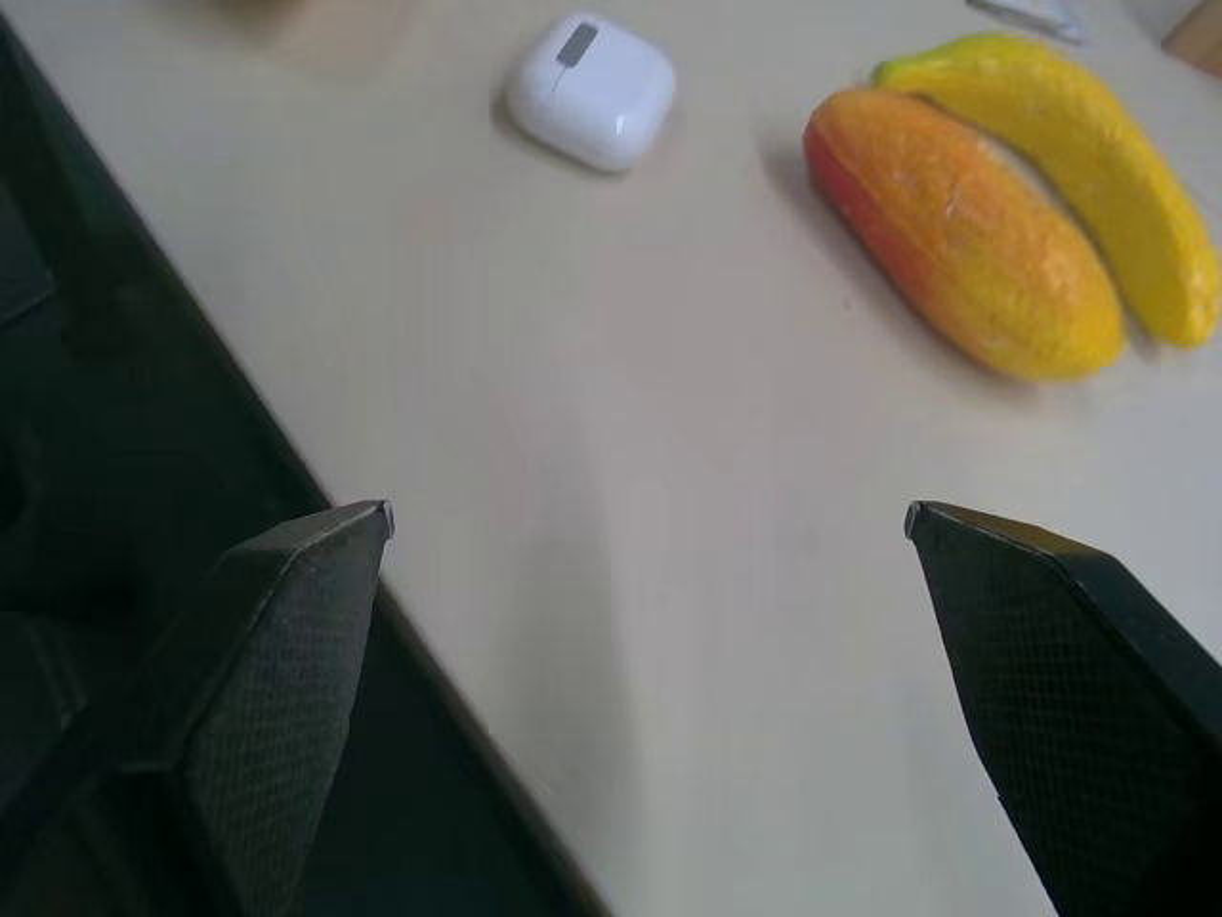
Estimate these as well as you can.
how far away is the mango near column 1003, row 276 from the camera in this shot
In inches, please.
Roughly 8.4 in
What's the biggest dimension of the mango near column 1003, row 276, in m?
Roughly 0.115 m
